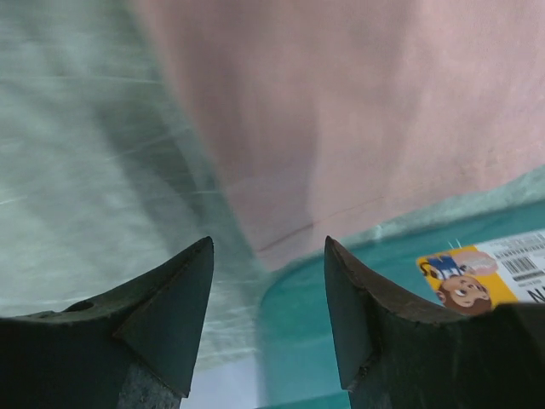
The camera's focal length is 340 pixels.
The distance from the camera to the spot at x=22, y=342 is 1.7 inches.
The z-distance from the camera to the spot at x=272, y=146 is 4.9 inches.
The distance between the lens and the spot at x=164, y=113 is 4.0 inches.
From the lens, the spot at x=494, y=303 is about 6.9 inches away.
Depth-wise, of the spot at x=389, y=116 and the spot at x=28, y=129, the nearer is the spot at x=28, y=129.
